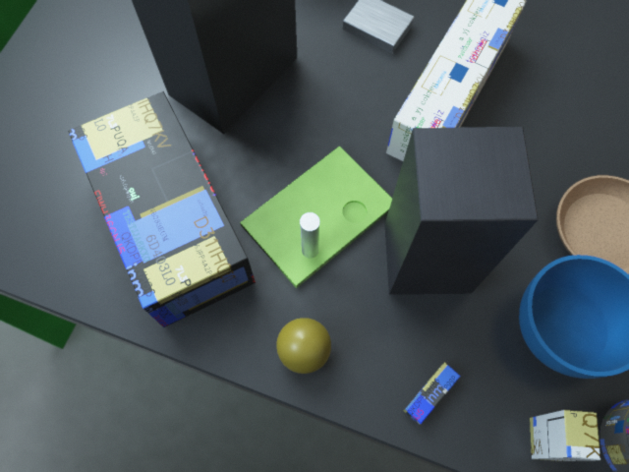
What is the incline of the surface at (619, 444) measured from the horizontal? 90°.
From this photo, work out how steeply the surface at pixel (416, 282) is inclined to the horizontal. 90°.
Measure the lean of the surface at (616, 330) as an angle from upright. 23°.
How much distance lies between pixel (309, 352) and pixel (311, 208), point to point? 15.0 cm.
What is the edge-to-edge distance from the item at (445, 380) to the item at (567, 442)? 6.9 cm.
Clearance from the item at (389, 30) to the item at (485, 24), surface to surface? 4.9 cm.
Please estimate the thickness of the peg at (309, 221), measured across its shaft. 1.6 cm.
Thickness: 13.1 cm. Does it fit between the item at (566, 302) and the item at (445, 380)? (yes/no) No.
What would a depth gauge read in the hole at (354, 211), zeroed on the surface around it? 0.4 cm.
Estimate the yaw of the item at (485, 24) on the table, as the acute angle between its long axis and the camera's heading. 30°.
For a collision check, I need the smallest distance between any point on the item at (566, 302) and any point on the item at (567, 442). 3.2 cm.
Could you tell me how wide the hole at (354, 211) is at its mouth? 2.4 cm.
